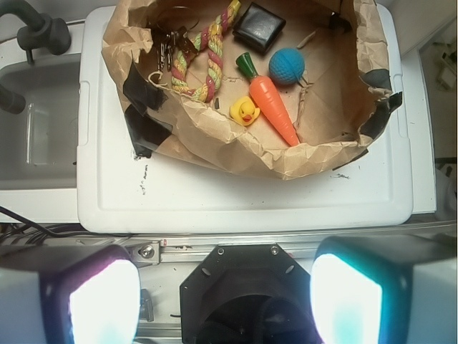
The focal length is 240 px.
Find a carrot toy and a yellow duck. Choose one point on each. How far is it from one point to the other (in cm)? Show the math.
Carrot toy: at (274, 110), depth ≈ 26.7 cm
Yellow duck: at (245, 110), depth ≈ 26.1 cm
Gap in the image plane ≈ 3.4 cm
Depth gap = 26.7 − 26.1 = 0.6 cm
Total distance = √(gap in the image plane² + depth gap²) = √(3.4² + 0.6²) = 3.5 cm
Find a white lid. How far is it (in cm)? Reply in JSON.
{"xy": [243, 201], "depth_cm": 28.0}
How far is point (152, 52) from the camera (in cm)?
28.7
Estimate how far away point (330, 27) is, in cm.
27.8
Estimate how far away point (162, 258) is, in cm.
27.8
